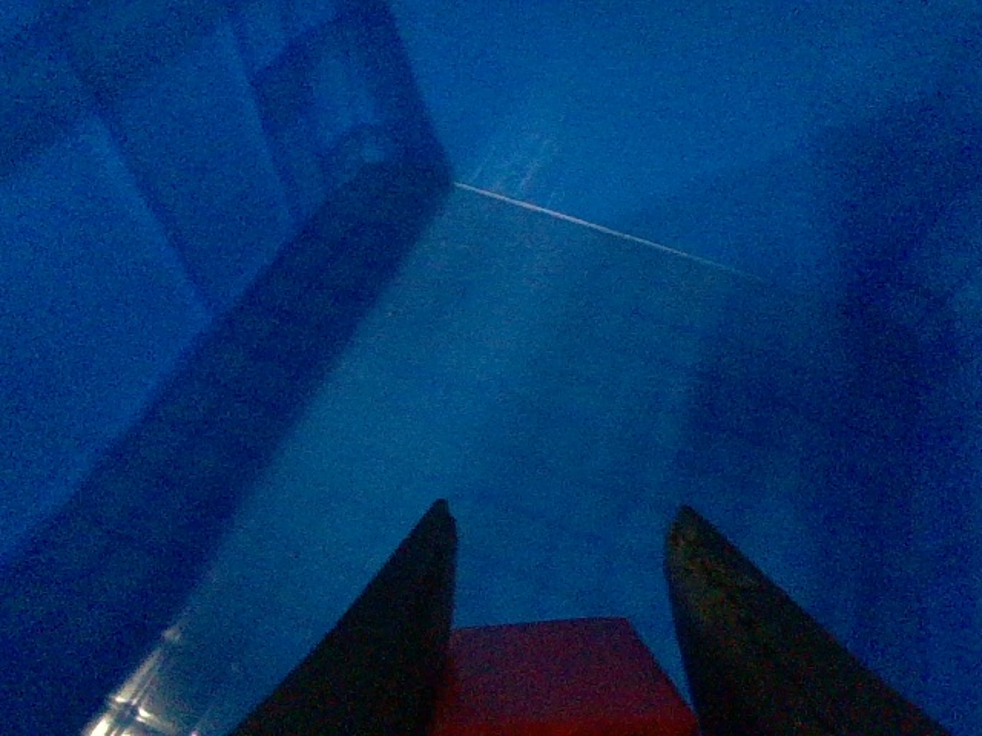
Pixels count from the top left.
please estimate depth for the red block Around 7.8 cm.
